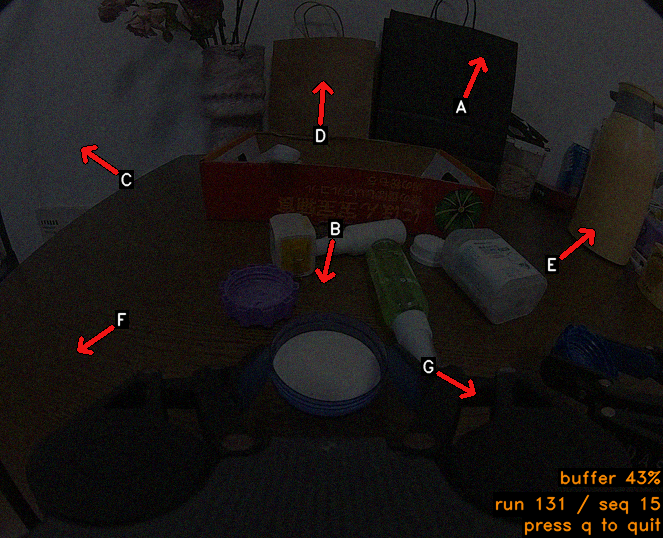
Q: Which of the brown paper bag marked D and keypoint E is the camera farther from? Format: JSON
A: {"result": "brown paper bag marked D"}
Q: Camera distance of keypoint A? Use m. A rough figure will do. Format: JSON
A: {"result_m": 0.40}
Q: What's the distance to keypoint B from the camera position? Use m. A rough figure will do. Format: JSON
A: {"result_m": 0.25}
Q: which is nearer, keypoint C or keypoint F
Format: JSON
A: {"result": "keypoint F"}
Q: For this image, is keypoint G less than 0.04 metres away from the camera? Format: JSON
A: {"result": false}
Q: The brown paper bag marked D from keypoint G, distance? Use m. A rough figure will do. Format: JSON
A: {"result_m": 0.57}
